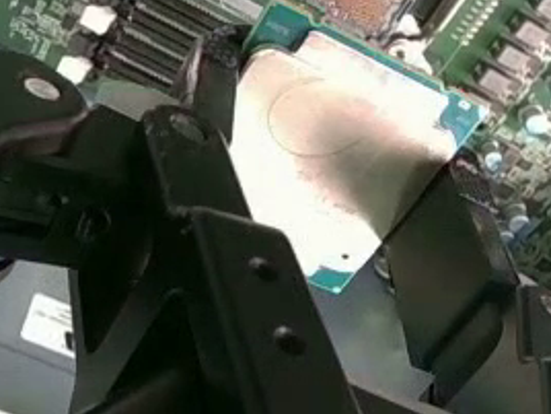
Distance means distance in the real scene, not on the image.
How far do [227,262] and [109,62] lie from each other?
202mm

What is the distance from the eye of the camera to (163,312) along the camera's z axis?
0.307 feet

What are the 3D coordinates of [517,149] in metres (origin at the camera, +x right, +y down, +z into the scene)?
(0.090, -0.021, 0.302)

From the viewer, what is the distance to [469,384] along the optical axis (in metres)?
0.122

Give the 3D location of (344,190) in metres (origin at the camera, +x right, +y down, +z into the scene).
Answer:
(0.013, -0.003, 0.157)

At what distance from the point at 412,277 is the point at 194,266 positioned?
72 mm

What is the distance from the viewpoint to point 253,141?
5.86 inches

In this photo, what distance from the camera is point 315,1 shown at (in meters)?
0.266

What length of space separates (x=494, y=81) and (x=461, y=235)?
0.496 ft

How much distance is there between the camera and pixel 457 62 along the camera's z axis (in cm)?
28.2

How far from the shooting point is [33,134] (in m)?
0.100

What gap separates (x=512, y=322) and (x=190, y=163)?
0.175 ft

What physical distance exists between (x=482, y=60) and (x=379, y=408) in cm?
21.2

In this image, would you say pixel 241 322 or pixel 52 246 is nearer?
pixel 241 322

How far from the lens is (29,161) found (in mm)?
102

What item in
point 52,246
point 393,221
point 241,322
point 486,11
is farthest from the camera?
point 486,11

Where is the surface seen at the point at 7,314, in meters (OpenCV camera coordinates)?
(-0.066, 0.026, 0.201)

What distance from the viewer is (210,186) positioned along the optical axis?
10.5cm

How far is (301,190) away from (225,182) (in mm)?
50

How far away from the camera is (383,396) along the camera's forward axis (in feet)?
0.307

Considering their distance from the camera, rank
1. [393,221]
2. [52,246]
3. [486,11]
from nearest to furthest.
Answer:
[52,246] → [393,221] → [486,11]

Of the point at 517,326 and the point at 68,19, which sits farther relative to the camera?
the point at 68,19

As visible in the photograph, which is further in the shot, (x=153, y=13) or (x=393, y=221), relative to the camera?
(x=153, y=13)
